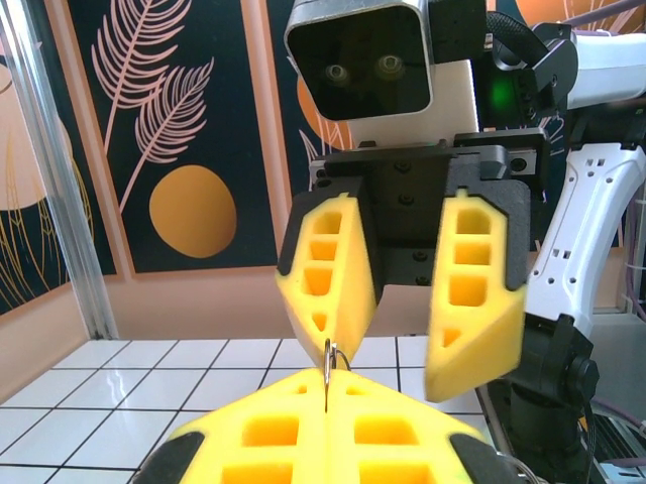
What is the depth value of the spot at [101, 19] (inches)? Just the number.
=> 27.1
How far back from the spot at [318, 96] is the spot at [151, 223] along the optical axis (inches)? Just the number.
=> 25.1
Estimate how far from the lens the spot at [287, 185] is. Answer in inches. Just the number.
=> 28.3
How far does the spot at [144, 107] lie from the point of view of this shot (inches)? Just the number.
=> 28.4
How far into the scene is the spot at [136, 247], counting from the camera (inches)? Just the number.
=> 31.6
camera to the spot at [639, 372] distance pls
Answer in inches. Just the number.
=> 20.5
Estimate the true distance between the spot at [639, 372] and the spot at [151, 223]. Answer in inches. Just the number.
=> 32.4
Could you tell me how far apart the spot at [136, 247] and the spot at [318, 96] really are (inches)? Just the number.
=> 29.8
